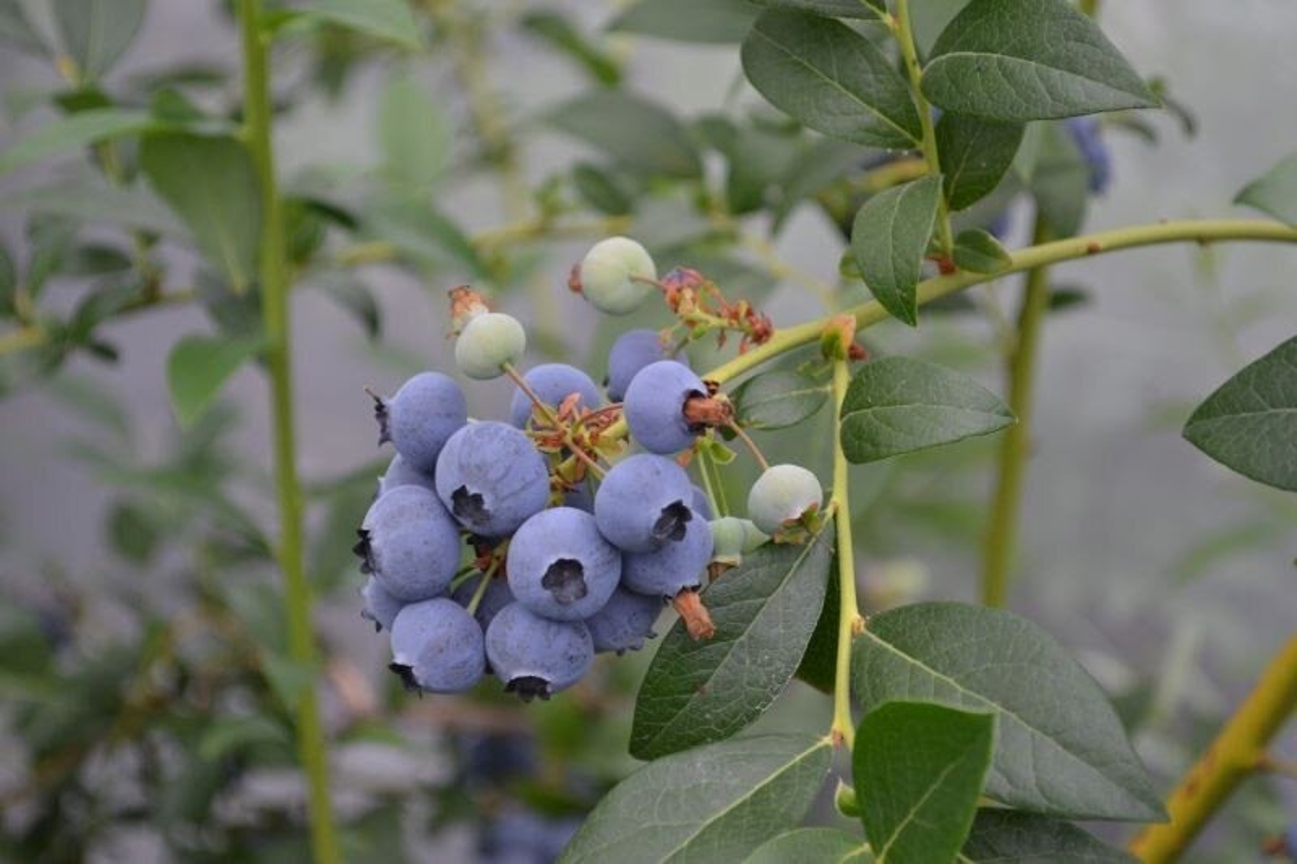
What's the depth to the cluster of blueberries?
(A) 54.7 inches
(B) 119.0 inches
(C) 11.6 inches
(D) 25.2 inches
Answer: (C)
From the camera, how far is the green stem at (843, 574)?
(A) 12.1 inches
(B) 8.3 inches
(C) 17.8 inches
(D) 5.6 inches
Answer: (A)
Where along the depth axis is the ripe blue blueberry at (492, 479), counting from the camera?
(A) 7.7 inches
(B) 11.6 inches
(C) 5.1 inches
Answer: (B)
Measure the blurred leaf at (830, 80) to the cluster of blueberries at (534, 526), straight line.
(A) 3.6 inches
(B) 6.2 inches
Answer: (A)
